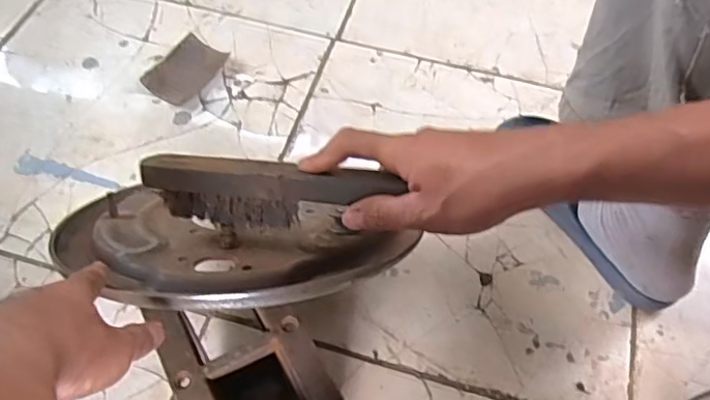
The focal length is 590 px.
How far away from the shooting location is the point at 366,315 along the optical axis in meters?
0.58

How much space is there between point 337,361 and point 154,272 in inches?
8.64

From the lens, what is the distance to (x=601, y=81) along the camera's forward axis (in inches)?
19.12

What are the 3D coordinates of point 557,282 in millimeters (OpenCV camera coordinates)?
(209, 85, 606)

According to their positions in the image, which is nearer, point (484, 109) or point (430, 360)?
point (430, 360)

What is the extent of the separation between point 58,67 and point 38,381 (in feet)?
2.06

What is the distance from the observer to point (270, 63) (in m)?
0.75

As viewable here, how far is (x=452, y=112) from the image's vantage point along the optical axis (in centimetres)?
72.0

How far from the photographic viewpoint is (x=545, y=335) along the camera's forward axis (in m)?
0.58

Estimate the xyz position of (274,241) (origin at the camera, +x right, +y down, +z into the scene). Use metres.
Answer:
(-0.060, 0.031, 0.436)

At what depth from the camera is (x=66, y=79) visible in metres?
0.71

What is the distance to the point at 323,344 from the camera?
55.8cm

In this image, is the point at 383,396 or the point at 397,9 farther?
the point at 397,9

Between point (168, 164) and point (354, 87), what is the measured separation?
36.9 centimetres

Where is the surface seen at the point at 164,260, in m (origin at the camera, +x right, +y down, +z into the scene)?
(-0.134, 0.043, 0.413)

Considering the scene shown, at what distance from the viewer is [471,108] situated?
2.375 feet

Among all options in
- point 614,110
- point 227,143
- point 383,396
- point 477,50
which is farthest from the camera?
point 477,50

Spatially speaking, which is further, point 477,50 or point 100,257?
point 477,50

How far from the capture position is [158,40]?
0.76m

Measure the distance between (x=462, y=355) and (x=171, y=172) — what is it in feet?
1.06

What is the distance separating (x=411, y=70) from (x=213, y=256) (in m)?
0.43

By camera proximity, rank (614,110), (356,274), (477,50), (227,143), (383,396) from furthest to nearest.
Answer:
(477,50) → (227,143) → (383,396) → (614,110) → (356,274)

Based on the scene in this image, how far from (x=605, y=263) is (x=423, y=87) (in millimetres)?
305
